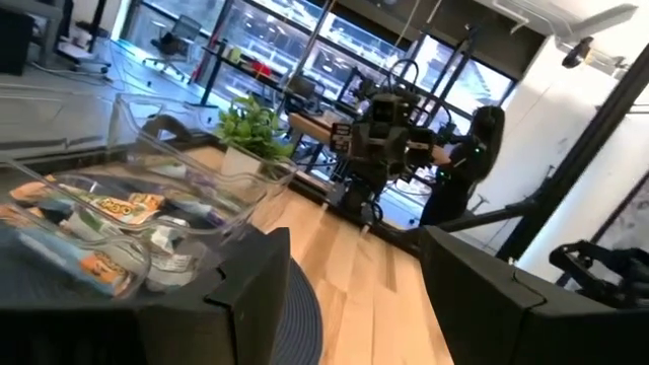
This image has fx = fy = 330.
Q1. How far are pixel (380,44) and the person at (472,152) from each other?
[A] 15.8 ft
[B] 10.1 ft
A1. B

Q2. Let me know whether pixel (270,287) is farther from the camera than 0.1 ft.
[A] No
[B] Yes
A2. B

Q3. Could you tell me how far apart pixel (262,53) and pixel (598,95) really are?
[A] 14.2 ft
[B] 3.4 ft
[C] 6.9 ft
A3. A

